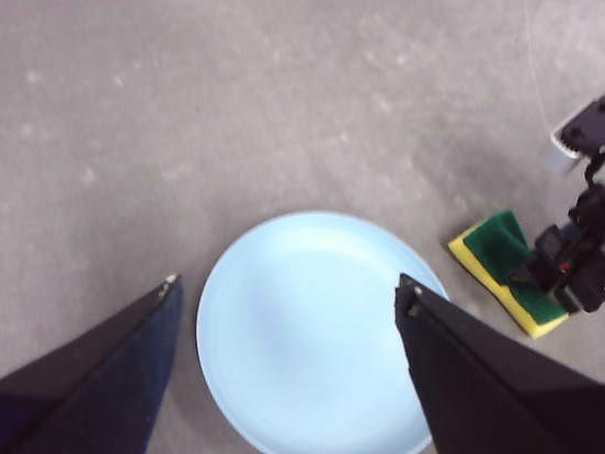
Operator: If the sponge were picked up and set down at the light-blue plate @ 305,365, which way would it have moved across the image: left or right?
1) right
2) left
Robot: 2) left
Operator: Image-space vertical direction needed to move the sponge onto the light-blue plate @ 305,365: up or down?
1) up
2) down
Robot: 2) down
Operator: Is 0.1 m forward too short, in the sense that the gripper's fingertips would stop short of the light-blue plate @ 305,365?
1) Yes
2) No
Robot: 1) Yes
